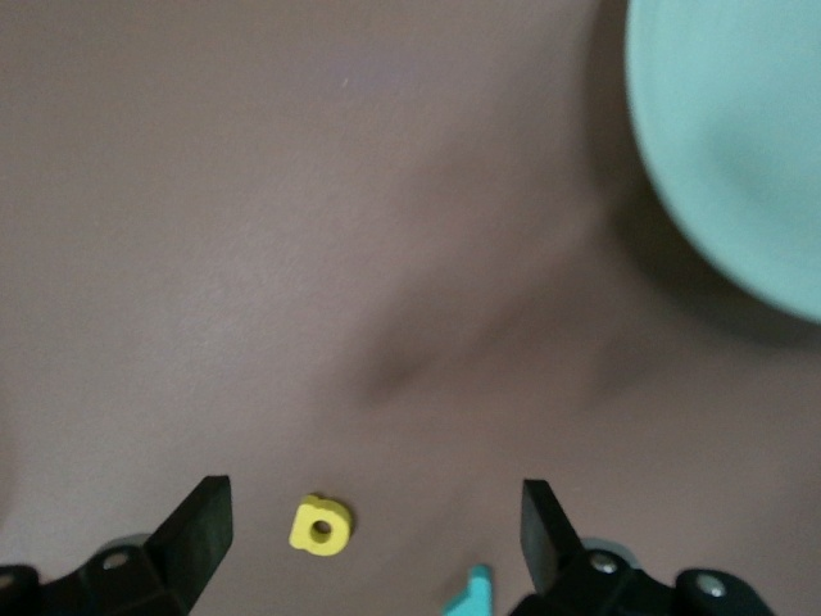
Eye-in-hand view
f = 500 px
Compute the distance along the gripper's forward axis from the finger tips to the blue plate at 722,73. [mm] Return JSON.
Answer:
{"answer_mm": 25}
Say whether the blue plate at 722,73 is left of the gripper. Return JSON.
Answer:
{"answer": false}
